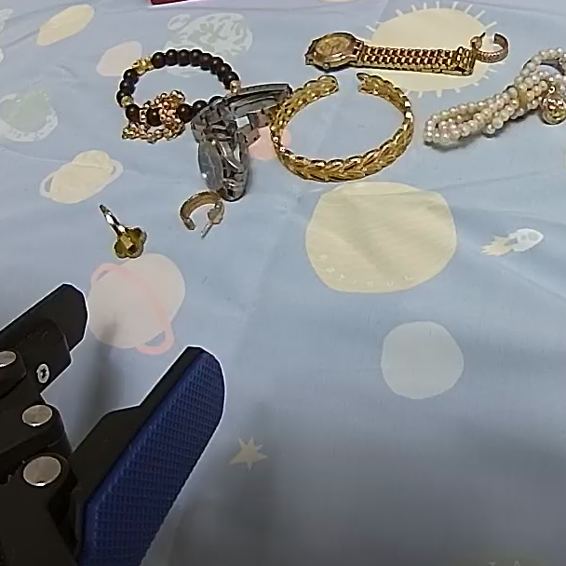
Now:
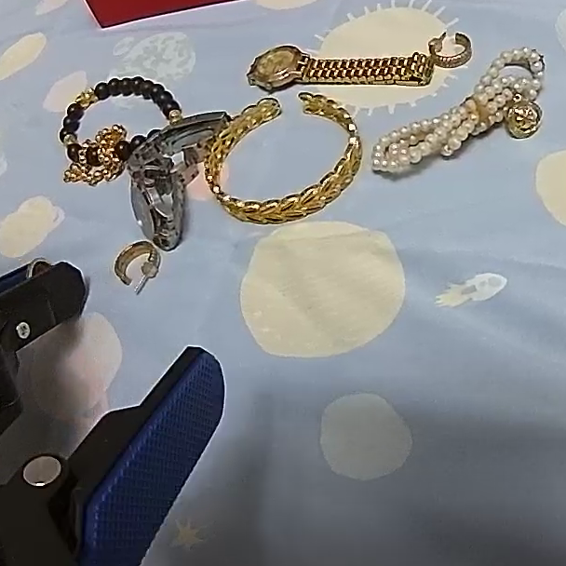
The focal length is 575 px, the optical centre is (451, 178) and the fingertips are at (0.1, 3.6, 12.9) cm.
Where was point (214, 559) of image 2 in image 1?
[274, 477]
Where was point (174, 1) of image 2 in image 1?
out of view
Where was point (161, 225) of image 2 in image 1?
[231, 176]
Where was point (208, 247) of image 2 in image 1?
[272, 199]
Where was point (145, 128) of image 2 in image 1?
[206, 94]
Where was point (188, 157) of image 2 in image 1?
[252, 121]
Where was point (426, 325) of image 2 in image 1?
[475, 269]
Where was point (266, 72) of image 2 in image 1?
[324, 53]
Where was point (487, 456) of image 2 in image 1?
[528, 379]
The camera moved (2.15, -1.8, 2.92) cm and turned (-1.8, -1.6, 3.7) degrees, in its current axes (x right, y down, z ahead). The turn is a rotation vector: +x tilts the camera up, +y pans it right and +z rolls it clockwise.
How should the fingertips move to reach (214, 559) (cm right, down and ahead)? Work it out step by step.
Match in image 1: (274, 477)
Lens distortion: too large to triangulate
Estimated depth ≈ 11.8 cm
Right of the camera ≈ -6.3 cm
Down from the camera ≈ 10.1 cm
From the fingertips = (right, down, depth) - fingertips = (-6.3, 10.1, 11.8) - (0.1, 3.6, 12.9) = (-6.4, 6.5, -1.1) cm
Is that point where the fingertips would close? no
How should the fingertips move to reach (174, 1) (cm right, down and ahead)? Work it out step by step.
Match in image 1: out of view, so can't triangulate
Estimated depth ≈ 27.5 cm
Right of the camera ≈ -15.0 cm
Down from the camera ≈ -9.6 cm
From the fingertips = (right, down, depth) - fingertips = (-15.0, -9.6, 27.5) - (0.1, 3.6, 12.9) = (-15.1, -13.2, 14.6) cm
Is that point where the fingertips would close? no
